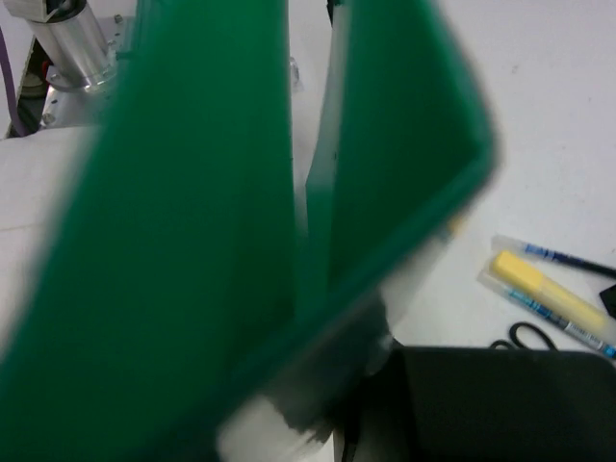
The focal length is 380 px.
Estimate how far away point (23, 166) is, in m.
0.388
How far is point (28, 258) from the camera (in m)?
0.337
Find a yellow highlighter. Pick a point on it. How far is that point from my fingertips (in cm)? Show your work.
Where the fingertips would meet: pixel (307, 293), depth ≈ 14.9 cm
Yellow highlighter: pixel (507, 267), depth ≈ 33.8 cm
Ahead = object depth − fingertip depth = 33.8 − 14.9 = 18.9 cm
Right of the fingertips ≈ 17.7 cm
Down from the fingertips ≈ 0.7 cm
Straight-line distance = √(ahead² + right² + down²) = √(18.9² + 17.7² + 0.7²) = 25.9 cm
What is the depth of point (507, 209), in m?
0.387
